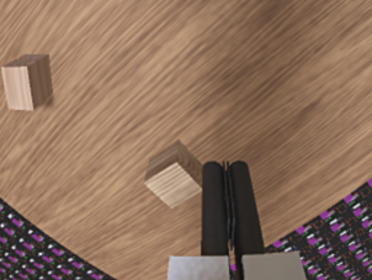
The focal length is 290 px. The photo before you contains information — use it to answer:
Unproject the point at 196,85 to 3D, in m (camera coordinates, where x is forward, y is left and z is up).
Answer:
(0.277, -0.010, 0.052)

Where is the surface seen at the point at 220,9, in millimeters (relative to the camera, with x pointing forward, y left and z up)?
(239, -31, 116)

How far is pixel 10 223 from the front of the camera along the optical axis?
5.555ft

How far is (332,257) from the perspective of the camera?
1.77 metres

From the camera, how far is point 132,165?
32.8cm

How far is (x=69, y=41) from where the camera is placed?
0.26 m

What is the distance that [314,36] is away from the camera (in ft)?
0.81

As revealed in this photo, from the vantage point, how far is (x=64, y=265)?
74.06 inches

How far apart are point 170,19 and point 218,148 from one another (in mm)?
144

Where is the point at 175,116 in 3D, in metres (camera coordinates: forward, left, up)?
(0.295, 0.011, 0.024)

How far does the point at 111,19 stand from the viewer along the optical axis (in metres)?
0.25

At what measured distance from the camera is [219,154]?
31.7 centimetres

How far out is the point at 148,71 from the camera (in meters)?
0.27
